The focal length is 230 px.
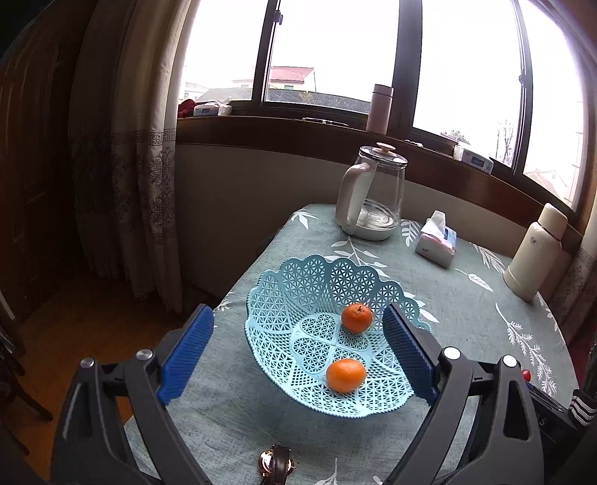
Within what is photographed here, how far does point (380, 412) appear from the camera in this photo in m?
0.144

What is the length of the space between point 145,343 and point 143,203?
0.673m

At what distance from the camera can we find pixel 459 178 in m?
0.564

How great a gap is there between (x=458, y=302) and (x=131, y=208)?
1165 millimetres

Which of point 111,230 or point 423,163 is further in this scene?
point 111,230

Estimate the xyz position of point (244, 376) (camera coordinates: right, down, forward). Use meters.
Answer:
(-0.052, 0.134, 0.200)

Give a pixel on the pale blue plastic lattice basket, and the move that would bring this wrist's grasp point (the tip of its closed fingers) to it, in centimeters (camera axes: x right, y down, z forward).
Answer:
[299,284], offset (0.4, 1.7, 16.7)

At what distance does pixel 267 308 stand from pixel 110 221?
115.5cm

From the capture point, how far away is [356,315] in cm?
26.2

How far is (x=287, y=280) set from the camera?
288 mm

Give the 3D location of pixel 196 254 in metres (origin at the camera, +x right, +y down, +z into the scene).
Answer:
(-0.477, 0.050, 1.021)

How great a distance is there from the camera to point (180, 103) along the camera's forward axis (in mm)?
811

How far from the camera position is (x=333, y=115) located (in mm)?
710

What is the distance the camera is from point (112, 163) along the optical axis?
695 mm

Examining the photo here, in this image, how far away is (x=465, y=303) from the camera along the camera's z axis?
334 millimetres

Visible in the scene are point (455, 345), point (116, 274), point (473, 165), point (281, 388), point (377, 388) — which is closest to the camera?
point (281, 388)

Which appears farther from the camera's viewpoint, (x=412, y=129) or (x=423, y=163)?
(x=412, y=129)

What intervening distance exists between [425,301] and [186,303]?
3.637ft
